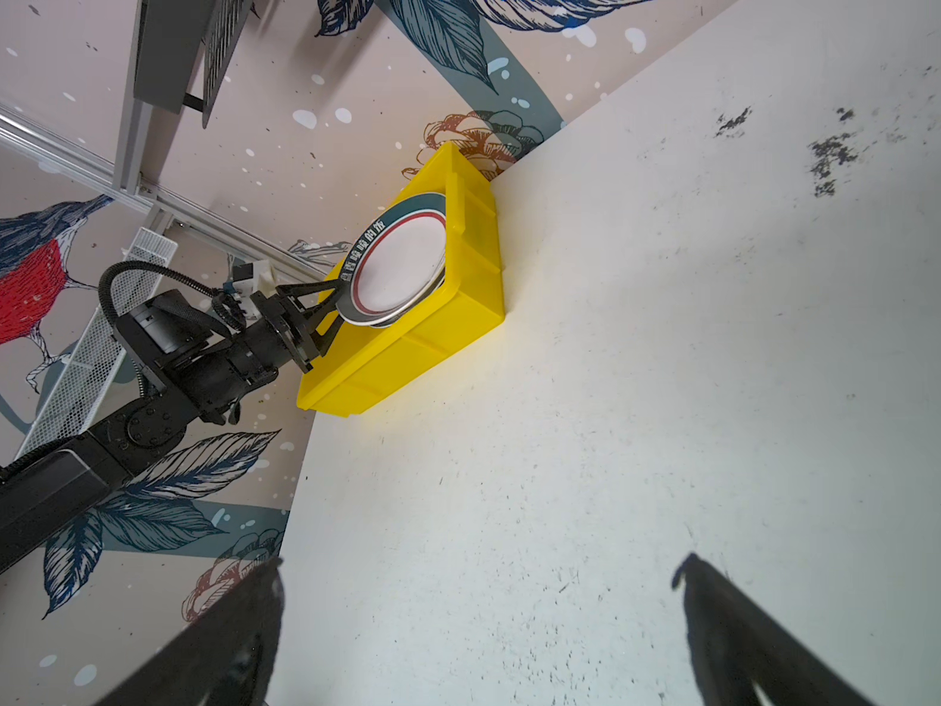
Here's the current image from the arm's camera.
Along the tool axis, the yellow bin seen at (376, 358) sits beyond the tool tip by 40 cm.
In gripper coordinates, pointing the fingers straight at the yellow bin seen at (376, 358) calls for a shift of 13 cm to the left and 15 cm down.
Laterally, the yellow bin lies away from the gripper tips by 13 cm to the left.
